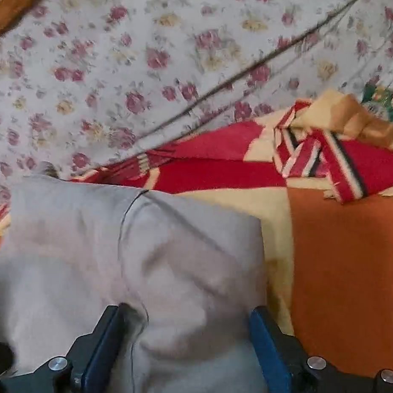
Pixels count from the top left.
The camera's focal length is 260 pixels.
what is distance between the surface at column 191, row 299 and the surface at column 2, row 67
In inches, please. About 18.1 inches.
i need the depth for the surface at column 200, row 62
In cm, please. About 27.3 centimeters.
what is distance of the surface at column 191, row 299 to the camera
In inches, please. About 4.2 inches.
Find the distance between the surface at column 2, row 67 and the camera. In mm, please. About 307 millimeters.
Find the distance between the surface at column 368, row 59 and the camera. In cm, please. About 23.6 centimeters.
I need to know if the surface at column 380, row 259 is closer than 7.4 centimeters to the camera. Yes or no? No.
